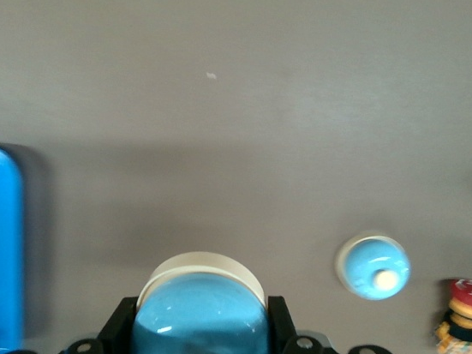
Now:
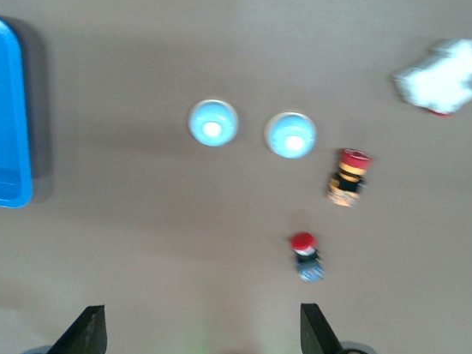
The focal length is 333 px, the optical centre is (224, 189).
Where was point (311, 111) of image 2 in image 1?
[397, 231]
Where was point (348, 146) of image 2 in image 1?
[455, 275]
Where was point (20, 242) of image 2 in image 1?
out of view
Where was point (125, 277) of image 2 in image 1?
out of view
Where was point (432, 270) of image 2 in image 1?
out of view
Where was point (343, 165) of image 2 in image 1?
[455, 306]
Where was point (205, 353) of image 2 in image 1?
out of view
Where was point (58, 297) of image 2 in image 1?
out of view
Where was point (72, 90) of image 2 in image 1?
[80, 223]
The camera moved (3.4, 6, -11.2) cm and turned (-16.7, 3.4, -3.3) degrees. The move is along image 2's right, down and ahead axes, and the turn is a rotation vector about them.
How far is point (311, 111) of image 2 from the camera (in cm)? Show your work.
In image 1: (397, 231)
Lens distortion: small
With the camera's turn undone = (397, 231) rotated by (16.7, -3.4, 3.3) degrees = (373, 143)
Shift in x = 373 - 311 = 62 px
Pixels from centre = 373 - 224 = 149 px
Depth = (focal length * move right - pixels from centre * move ahead) / shift = (333 * 3.4 - 149 * (-11.2)) / 62 = (1132.2 - (-1668.8)) / 62 = 2801 / 62 = 45.2 cm
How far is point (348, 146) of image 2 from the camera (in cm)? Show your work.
In image 1: (455, 275)
Lens distortion: small
With the camera's turn undone = (455, 275) rotated by (16.7, -3.4, 3.3) degrees = (417, 186)
Shift in x = 417 - 348 = 69 px
Pixels from centre = 417 - 224 = 193 px
Depth = (focal length * move right - pixels from centre * move ahead) / shift = (333 * 3.4 - 193 * (-11.2)) / 69 = (1132.2 - (-2161.6)) / 69 = 3293.8 / 69 = 47.7 cm
